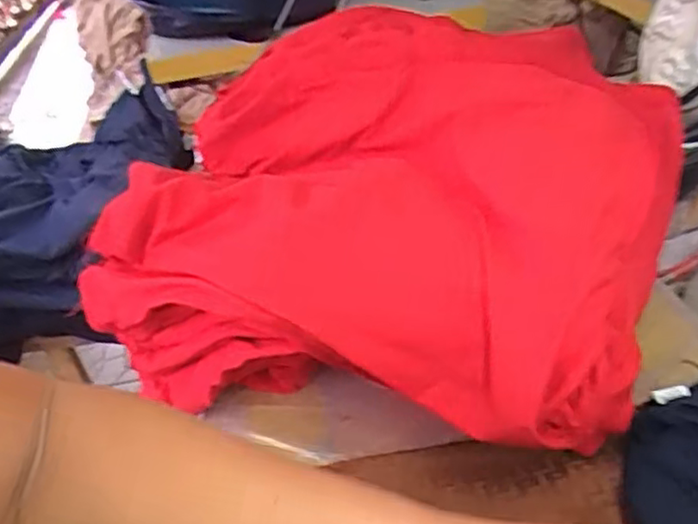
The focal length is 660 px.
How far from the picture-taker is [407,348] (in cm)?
47.6

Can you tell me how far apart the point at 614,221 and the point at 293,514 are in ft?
1.174

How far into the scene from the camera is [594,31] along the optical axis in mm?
1606

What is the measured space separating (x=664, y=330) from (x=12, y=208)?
94.9cm

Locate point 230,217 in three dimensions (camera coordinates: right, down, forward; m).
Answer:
(-0.097, -0.036, 0.549)

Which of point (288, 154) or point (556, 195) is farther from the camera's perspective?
point (288, 154)

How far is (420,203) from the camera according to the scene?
565 millimetres

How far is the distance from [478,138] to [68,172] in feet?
2.744

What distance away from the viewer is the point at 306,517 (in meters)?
0.270

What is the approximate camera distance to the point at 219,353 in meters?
0.550

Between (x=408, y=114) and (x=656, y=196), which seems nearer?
(x=656, y=196)

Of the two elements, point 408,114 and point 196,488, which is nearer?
point 196,488

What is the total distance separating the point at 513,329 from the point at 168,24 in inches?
31.91

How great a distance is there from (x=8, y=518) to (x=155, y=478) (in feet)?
0.181

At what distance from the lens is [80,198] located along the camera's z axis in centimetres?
101.6

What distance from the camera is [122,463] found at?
0.892 ft

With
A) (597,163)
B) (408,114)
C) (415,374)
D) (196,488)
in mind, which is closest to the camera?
(196,488)

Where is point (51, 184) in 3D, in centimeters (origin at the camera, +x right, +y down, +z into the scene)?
(-50.0, -12.8, 113.6)

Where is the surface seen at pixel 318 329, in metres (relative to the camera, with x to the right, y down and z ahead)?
(-0.022, 0.050, 0.484)

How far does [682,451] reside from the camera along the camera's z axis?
475 mm

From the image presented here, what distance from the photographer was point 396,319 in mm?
492

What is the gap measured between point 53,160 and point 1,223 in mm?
196

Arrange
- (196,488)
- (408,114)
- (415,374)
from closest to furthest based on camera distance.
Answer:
1. (196,488)
2. (415,374)
3. (408,114)
